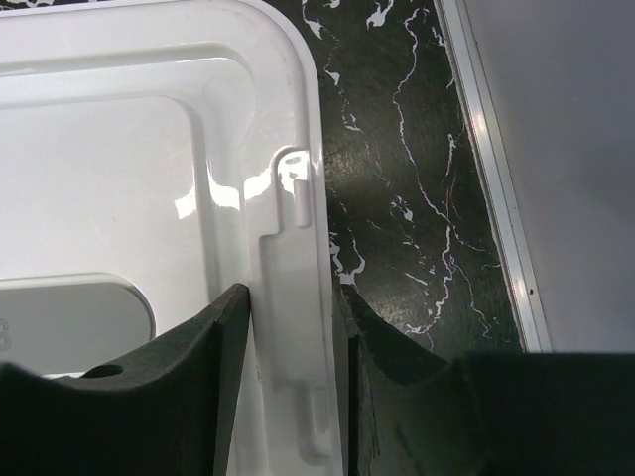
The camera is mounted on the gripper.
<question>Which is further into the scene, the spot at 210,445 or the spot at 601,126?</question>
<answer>The spot at 601,126.</answer>
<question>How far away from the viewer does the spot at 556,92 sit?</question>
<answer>Approx. 22.9 cm.</answer>
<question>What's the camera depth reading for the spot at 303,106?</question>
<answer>Approx. 13.3 cm.</answer>
